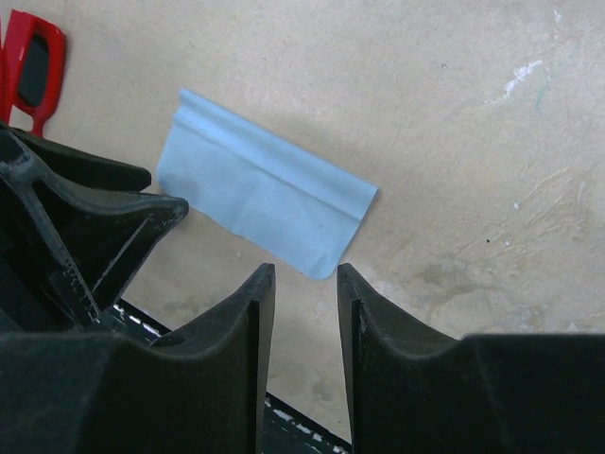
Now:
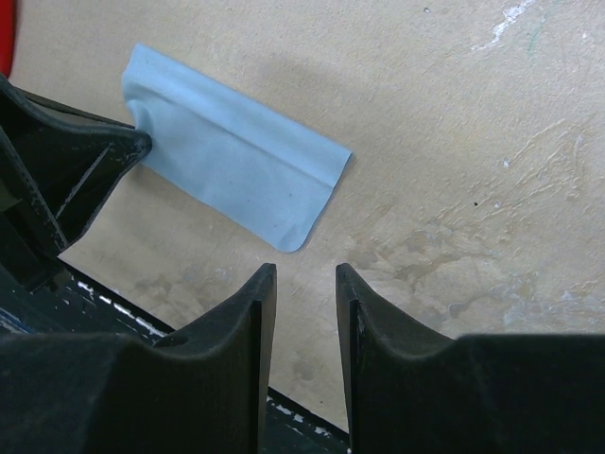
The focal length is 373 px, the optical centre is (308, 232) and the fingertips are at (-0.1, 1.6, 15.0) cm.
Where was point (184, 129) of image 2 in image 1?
[220, 166]
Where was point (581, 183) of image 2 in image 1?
[585, 224]
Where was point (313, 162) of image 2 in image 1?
[341, 197]
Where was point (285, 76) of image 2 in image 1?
[313, 119]
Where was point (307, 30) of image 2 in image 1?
[335, 80]
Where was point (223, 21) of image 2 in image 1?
[257, 69]
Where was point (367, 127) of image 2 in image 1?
[388, 168]
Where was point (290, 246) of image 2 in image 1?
[321, 274]
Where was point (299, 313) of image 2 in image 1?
[321, 337]
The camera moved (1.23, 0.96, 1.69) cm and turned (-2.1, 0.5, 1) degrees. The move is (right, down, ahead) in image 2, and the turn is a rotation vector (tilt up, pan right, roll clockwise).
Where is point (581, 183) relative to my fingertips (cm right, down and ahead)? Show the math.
Same point in image 1: (585, 224)
Lens distortion: small
Corrected for the turn = (585, 224) rotated by (2.1, -0.5, -1) degrees = (580, 206)
Disparity in y = 206 - 183 = 23 px
Pixels from centre = 206 - 232 = -26 px
Depth = (focal length · move down - pixels from centre · move ahead) / disparity = (373 · 0.96 - (-26) · 1.69) / 23 = (358.08 - (-43.94)) / 23 = 402.02 / 23 = 17.5 cm
Right of the camera ≈ 13.0 cm
Down from the camera ≈ -2.3 cm
From the fingertips = (right, down, depth) - fingertips = (13.0, -2.3, 17.5) - (-0.1, 1.6, 15.0) = (13.1, -3.9, 2.5) cm
Between the fingers? no
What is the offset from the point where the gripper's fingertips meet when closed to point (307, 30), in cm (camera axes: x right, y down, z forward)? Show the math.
Same point in image 1: (335, 80)
Lens distortion: small
Corrected for the turn = (335, 80) rotated by (2.1, -0.5, -1) degrees = (329, 63)
Disparity in y = 63 - 30 = 33 px
Pixels from centre = 63 - 232 = -169 px
Depth = (focal length · move down - pixels from centre · move ahead) / disparity = (373 · 0.96 - (-169) · 1.69) / 33 = (358.08 - (-285.61)) / 33 = 643.69 / 33 = 19.5 cm
Right of the camera = (x - centre x) · depth / focal length = (307 - 308) · 19.5 / 373 = -0.1 cm
Down from the camera = (y - centre y) · depth / focal length = (30 - 232) · 19.5 / 373 = -10.6 cm
From the fingertips = (right, down, depth) - fingertips = (-0.1, -10.6, 19.5) - (-0.1, 1.6, 15.0) = (0.0, -12.2, 4.5) cm
Between the fingers? no
